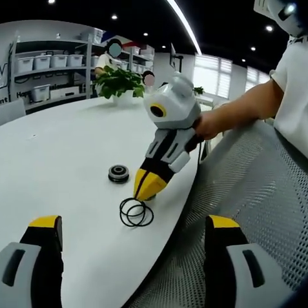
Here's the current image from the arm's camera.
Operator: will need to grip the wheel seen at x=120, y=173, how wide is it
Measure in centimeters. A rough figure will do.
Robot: 4 cm
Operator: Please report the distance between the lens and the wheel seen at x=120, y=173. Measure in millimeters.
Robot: 272 mm
